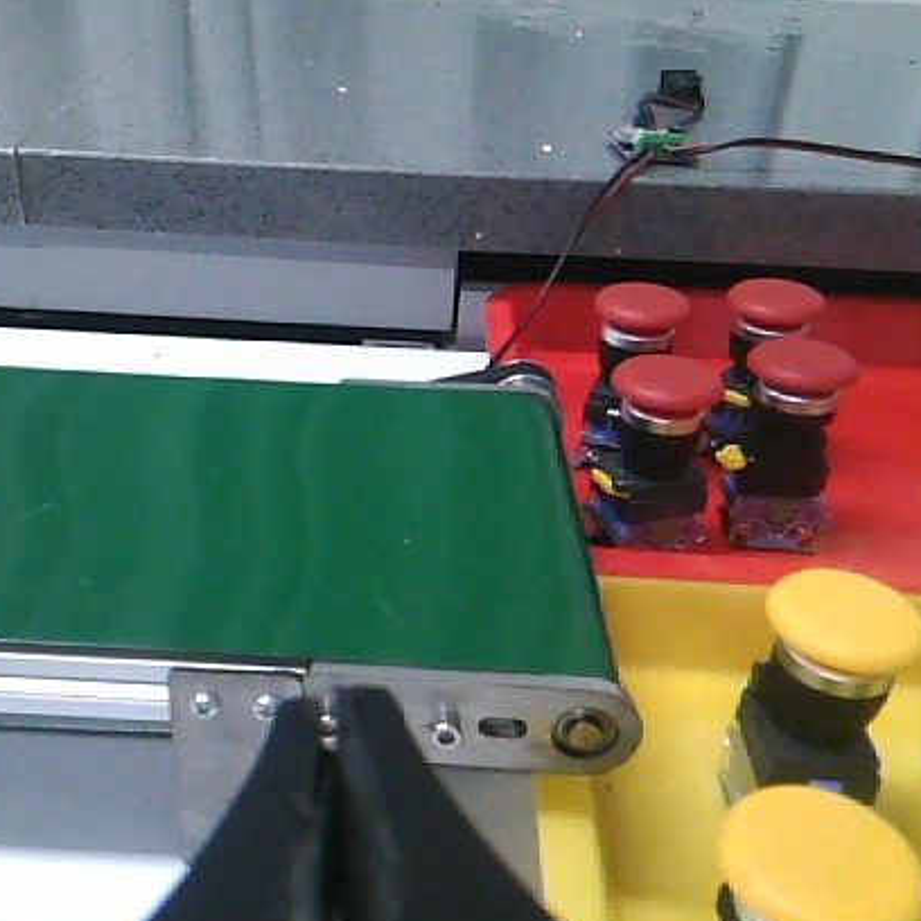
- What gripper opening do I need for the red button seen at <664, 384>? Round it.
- about 3 centimetres
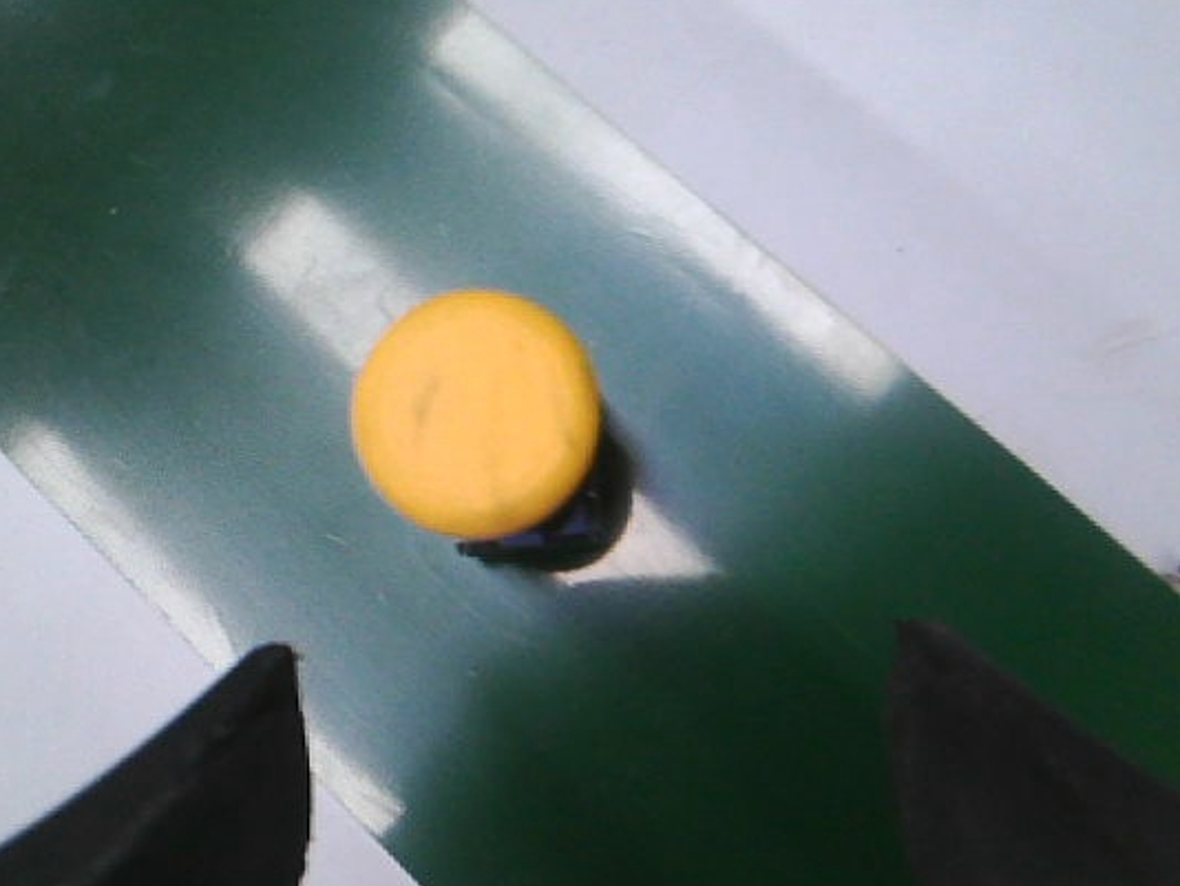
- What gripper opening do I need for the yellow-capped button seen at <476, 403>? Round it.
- about 3 centimetres
